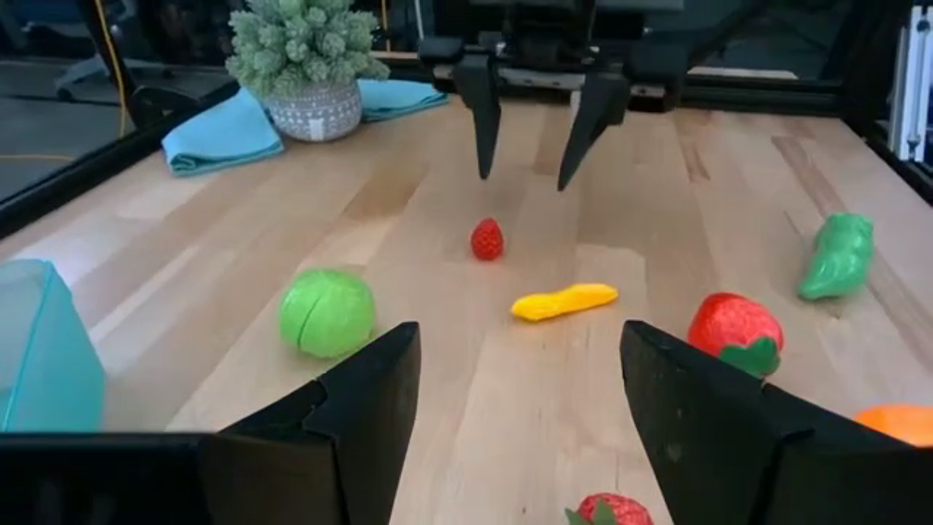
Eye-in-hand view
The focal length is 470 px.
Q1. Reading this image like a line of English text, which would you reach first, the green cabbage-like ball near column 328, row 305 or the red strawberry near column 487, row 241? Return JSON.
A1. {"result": "the green cabbage-like ball"}

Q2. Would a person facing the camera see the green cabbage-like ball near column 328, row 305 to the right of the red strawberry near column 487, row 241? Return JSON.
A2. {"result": "yes"}

